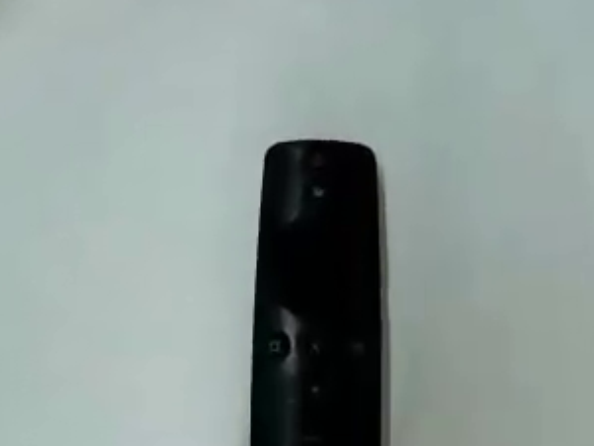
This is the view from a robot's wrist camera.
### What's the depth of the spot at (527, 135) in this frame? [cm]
Roughly 14.9cm.

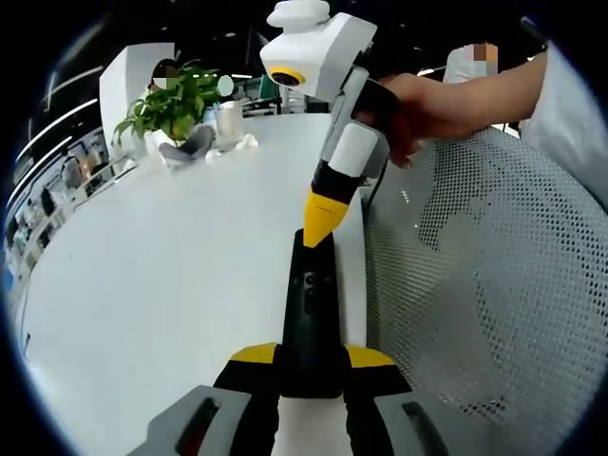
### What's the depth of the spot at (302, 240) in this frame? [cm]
Roughly 18.3cm.

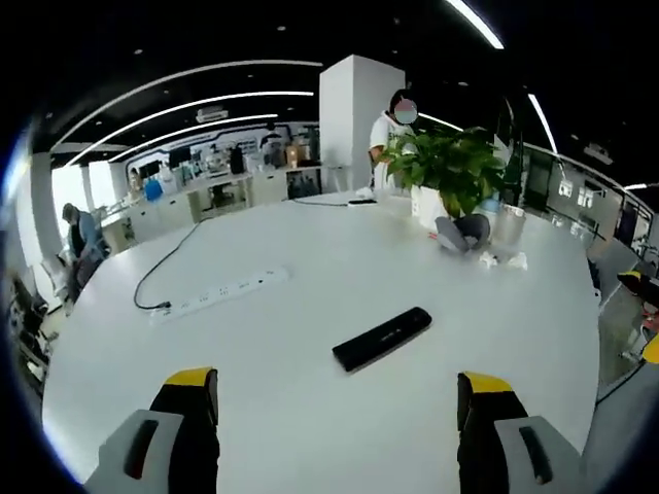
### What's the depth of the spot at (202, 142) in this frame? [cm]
Roughly 370.1cm.

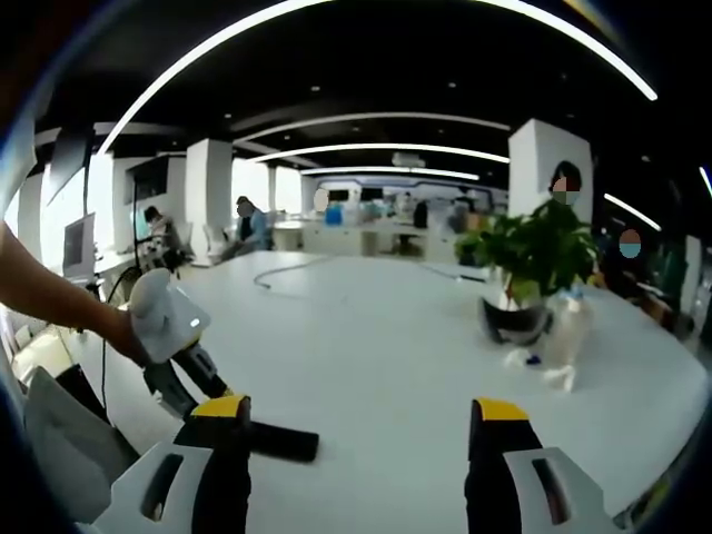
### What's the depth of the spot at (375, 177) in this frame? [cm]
Roughly 520.0cm.

